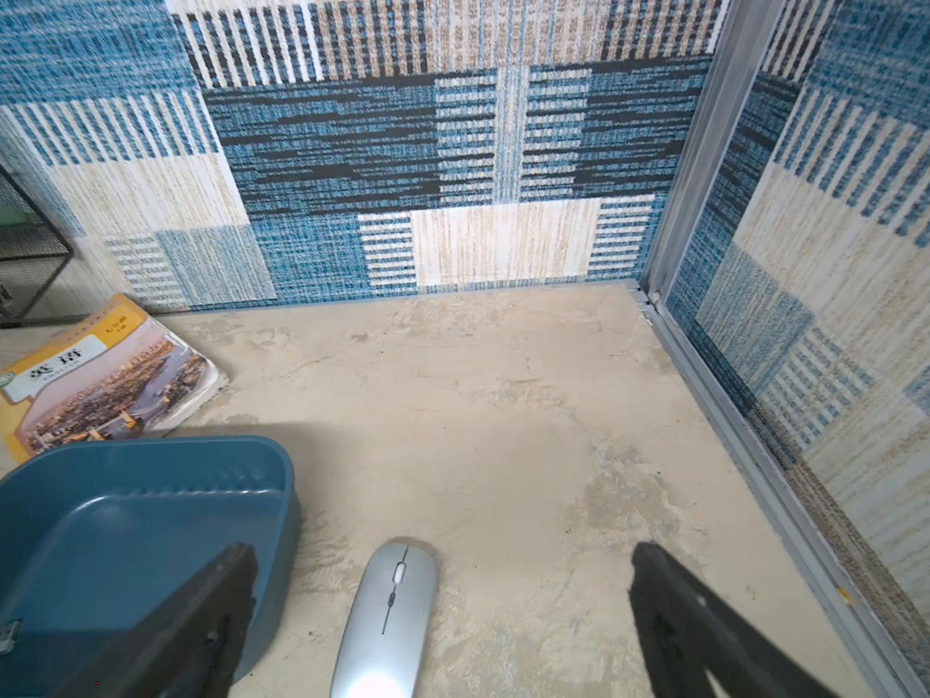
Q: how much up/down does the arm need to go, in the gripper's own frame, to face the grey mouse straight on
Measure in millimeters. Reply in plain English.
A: 200 mm down in the tool frame.
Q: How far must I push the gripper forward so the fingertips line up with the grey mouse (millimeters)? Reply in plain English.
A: Roughly 108 mm.
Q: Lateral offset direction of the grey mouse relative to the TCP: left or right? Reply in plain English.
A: My answer: left.
